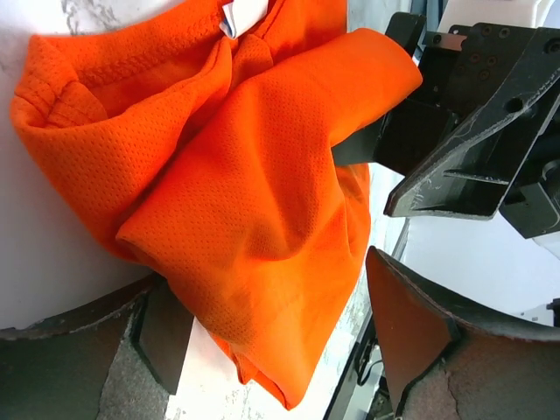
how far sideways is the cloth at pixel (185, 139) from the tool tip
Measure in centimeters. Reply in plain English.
The side-to-side move that centers the gripper on the cloth at pixel (185, 139) is 3.2 centimeters left.
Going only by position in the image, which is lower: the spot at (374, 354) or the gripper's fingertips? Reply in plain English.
The spot at (374, 354) is lower in the image.
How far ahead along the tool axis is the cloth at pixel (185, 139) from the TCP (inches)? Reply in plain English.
The cloth at pixel (185, 139) lies ahead of the gripper tips, along the gripper axis, by 0.5 inches.
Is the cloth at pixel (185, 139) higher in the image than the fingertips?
Yes.
